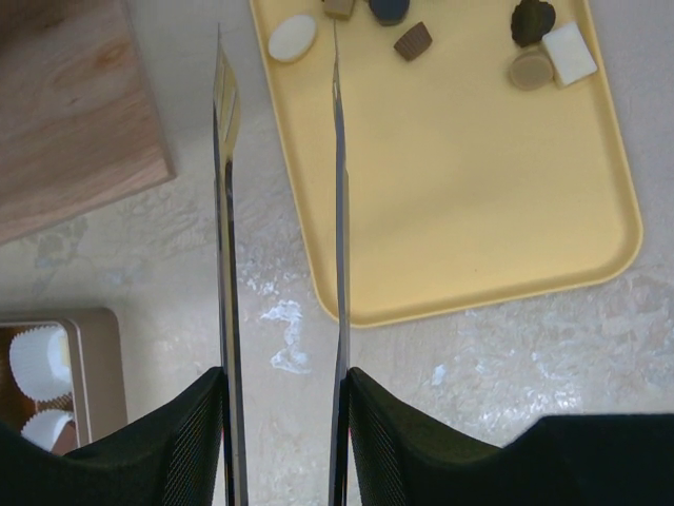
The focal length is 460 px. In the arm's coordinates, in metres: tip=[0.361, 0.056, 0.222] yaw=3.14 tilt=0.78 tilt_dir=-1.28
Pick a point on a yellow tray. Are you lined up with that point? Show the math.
Yellow tray: at (494, 208)
Where the gripper would land if lowered vertically: (361, 307)
Error right in the image ≈ 0.095 m
Error up in the image ≈ 0.072 m
Image right, in the arm's axes = (cos(yaw), sin(yaw)) = (cos(3.14), sin(3.14)) = (-1.000, 0.002)
Image up, in the arm's axes = (-sin(yaw), cos(yaw)) = (-0.002, -1.000)
Move = error right · image right + error up · image up = 0.095 · (-1.000, 0.002) + 0.072 · (-0.002, -1.000) = (-0.095, -0.072) m
New position = tip + move = (0.361, 0.056) + (-0.095, -0.072) = (0.266, -0.016) m
Distance to move = √((-0.095)² + (-0.072)²) = 0.119 m
Lined up (within 0.02 m)? 0.119 ≥ 0.02, so no
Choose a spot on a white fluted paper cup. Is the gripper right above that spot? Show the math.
White fluted paper cup: at (44, 426)
Where the gripper would land if lowered vertically: (361, 307)
Error right in the image ≈ -0.270 m
Error up in the image ≈ -0.106 m
Image right, in the arm's axes = (cos(yaw), sin(yaw)) = (cos(3.14), sin(3.14)) = (-1.000, 0.002)
Image up, in the arm's axes = (-sin(yaw), cos(yaw)) = (-0.002, -1.000)
Move = error right · image right + error up · image up = -0.270 · (-1.000, 0.002) + (-0.106) · (-0.002, -1.000) = (0.270, 0.105) m
New position = tip + move = (0.361, 0.056) + (0.270, 0.105) = (0.631, 0.161) m
Distance to move = √(0.270² + 0.105²) = 0.290 m
Lined up (within 0.02 m)? 0.290 ≥ 0.02, so no
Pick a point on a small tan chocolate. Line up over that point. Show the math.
Small tan chocolate: at (414, 42)
Where the gripper would land if lowered vertically: (361, 307)
Error right in the image ≈ 0.042 m
Error up in the image ≈ 0.188 m
Image right, in the arm's axes = (cos(yaw), sin(yaw)) = (cos(3.14), sin(3.14)) = (-1.000, 0.002)
Image up, in the arm's axes = (-sin(yaw), cos(yaw)) = (-0.002, -1.000)
Move = error right · image right + error up · image up = 0.042 · (-1.000, 0.002) + 0.188 · (-0.002, -1.000) = (-0.042, -0.188) m
New position = tip + move = (0.361, 0.056) + (-0.042, -0.188) = (0.319, -0.132) m
Distance to move = √((-0.042)² + (-0.188)²) = 0.193 m
Lined up before the move (within 0.02 m)? 0.193 ≥ 0.02, so no
